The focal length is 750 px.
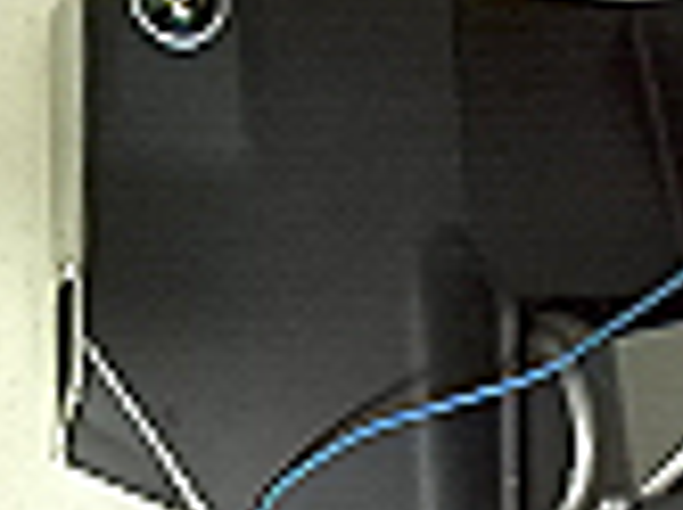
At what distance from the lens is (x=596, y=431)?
36.8 centimetres

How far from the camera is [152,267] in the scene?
1.340 ft

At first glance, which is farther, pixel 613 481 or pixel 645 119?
pixel 645 119

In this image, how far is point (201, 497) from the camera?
38.7 cm

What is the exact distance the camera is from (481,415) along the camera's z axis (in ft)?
1.303

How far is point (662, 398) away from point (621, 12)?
354 millimetres

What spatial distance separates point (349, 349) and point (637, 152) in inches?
11.12

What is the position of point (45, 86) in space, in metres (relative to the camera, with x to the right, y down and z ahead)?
(-0.265, -0.151, 0.678)

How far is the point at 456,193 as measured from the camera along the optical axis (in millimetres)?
456

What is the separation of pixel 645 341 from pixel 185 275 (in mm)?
241

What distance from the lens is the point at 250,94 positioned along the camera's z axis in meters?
0.440

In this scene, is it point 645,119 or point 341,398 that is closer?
point 341,398

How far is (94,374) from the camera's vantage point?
1.288 ft

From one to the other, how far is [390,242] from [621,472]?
6.91 inches

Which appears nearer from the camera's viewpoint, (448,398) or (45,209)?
(448,398)

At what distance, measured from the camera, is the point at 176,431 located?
0.391 metres

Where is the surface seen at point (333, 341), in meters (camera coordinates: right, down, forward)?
(-0.005, 0.049, 0.418)
